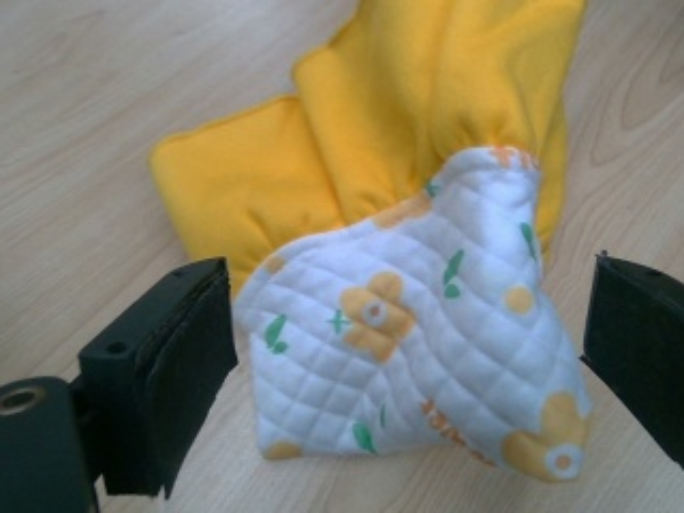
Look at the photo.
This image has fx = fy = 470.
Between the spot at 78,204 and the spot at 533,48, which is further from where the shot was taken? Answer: The spot at 78,204
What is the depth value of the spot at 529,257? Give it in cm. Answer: 11.9 cm
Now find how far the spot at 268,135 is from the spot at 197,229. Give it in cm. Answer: 5.0 cm
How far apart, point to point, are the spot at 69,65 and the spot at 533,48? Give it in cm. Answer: 24.8 cm
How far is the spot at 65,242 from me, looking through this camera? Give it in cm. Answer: 21.9 cm
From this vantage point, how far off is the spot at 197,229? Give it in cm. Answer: 18.1 cm
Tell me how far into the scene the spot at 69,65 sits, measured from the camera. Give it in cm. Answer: 26.2 cm
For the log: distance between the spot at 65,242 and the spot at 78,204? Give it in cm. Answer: 2.0 cm
